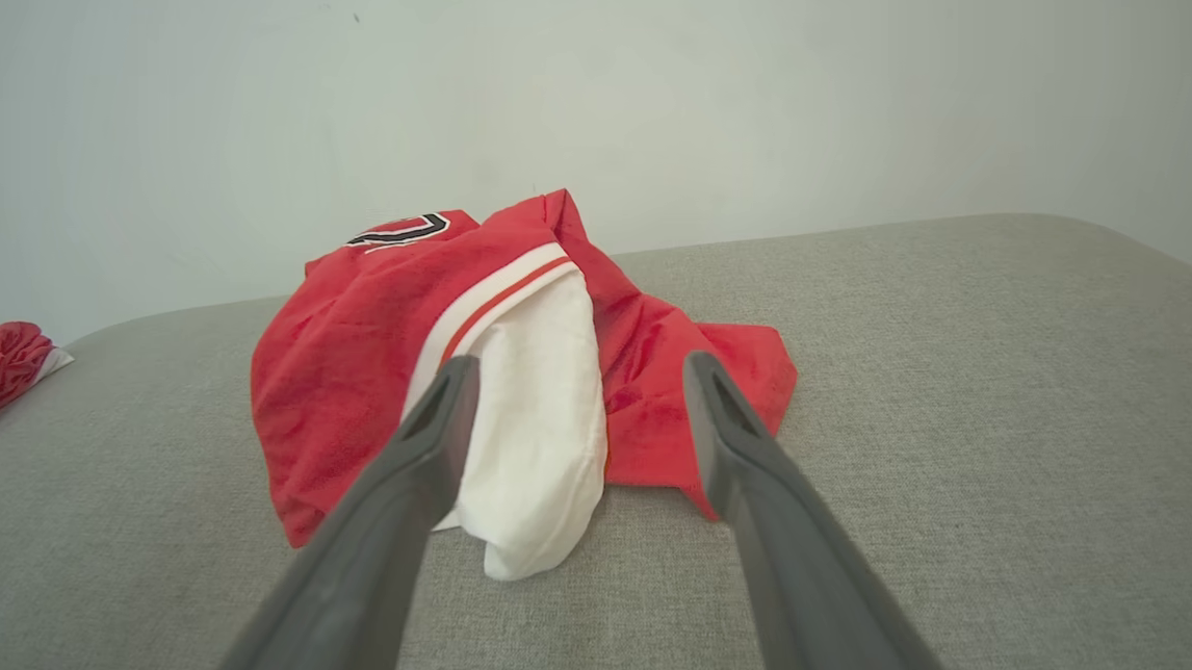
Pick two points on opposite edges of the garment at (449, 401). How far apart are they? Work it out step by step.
Physical size ≈ 23.8 cm
Edges: (263, 444), (767, 328)
Size in pixels = √((767 - 263)² + (444 - 328)²) = 517 px
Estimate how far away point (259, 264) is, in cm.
70.9
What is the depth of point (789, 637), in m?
0.063
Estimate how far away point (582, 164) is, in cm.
59.7
